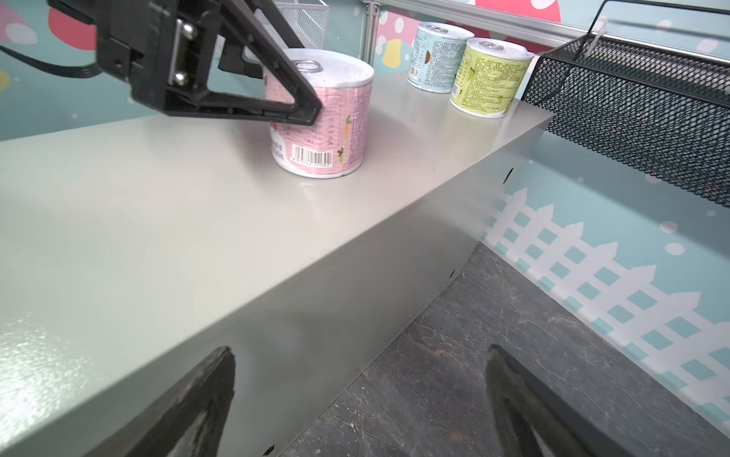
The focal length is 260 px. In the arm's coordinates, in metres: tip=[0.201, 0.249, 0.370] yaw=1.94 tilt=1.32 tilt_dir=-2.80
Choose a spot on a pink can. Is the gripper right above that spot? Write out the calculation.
Pink can: pixel (318, 151)
Where the gripper would land: (352, 377)
Gap right in the picture ≈ -0.028 m
Gap up in the picture ≈ 0.122 m
Picture right, in the arm's axes = (cos(yaw), sin(yaw)) = (cos(1.94), sin(1.94)) = (-0.361, 0.933)
Picture up, in the arm's axes = (-sin(yaw), cos(yaw)) = (-0.933, -0.361)
Move = gap right × picture right + gap up × picture up = -0.028 × (-0.361, 0.933) + 0.122 × (-0.933, -0.361) = (-0.104, -0.070) m
Goal = tip + move = (0.201, 0.249) + (-0.104, -0.070) = (0.097, 0.179) m
Length of the move = √((-0.104)² + (-0.070)²) = 0.125 m
Lined up (within 0.02 m)? 0.125 ≥ 0.02, so no
